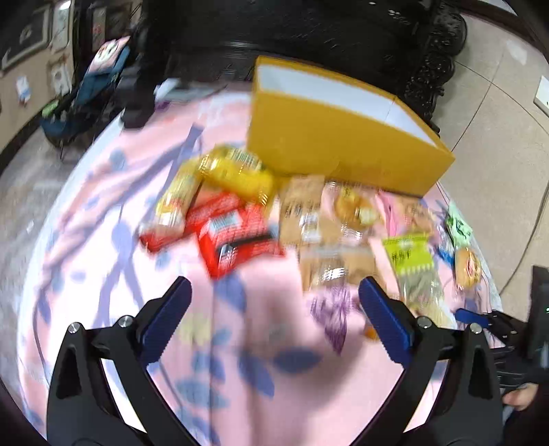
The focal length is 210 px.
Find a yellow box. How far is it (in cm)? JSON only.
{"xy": [319, 121], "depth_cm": 20.8}
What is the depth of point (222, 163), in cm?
22.1
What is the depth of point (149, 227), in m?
0.182
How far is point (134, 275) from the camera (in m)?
0.170
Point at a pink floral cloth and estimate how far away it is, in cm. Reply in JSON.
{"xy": [250, 369], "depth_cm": 14.5}
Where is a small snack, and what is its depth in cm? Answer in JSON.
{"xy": [233, 237], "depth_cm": 19.0}
